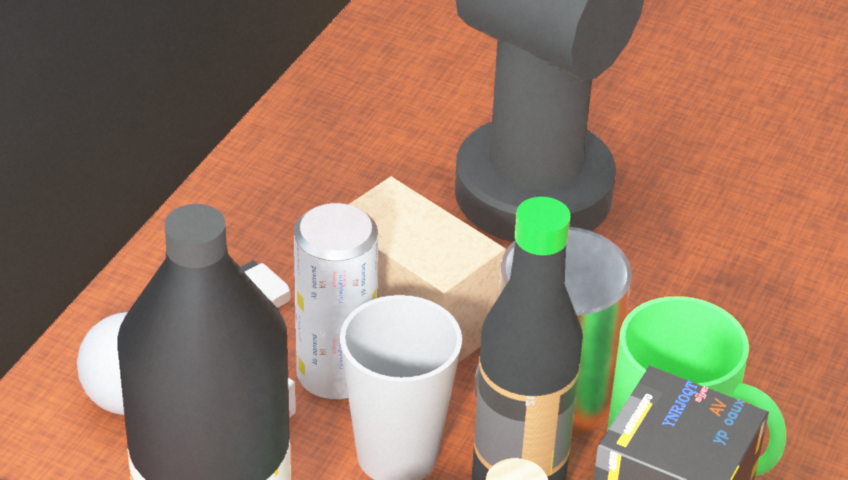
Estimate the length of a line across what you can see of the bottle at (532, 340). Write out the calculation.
Real size ≈ 5.9 cm
Opposite edges: (481, 336), (581, 344)
Size in the image = √((581 − 481)² + (344 − 336)²) = 100 px
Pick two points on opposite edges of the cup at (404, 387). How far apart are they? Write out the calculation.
Real size ≈ 6.4 cm
Opposite edges: (347, 387), (451, 387)
Size in the image = 451 − 347 = 104 px
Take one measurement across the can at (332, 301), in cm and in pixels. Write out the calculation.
Real size ≈ 4.7 cm
Opposite edges: (295, 301), (368, 301)
Size in the image = 368 − 295 = 73 px
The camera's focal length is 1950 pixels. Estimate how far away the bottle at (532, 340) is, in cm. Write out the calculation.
Depth = focal length × real size / size in the image = 1950 × 5.9 / 100 = 115.0 cm
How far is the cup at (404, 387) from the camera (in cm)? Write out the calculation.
Depth = focal length × real size / size in the image = 1950 × 6.4 / 104 = 120.0 cm
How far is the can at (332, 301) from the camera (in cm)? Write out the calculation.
Depth = focal length × real size / size in the image = 1950 × 4.7 / 73 = 125.5 cm
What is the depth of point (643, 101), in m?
1.548
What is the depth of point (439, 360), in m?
1.228
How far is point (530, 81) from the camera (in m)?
1.346
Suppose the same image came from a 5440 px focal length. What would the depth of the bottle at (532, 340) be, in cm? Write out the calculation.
Depth = focal length × real size / size in the image = 5440 × 5.9 / 100 = 321.0 cm
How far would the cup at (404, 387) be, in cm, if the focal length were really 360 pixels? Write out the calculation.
Depth = focal length × real size / size in the image = 360 × 6.4 / 104 = 22.2 cm
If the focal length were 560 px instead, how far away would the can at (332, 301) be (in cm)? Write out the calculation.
Depth = focal length × real size / size in the image = 560 × 4.7 / 73 = 36.1 cm
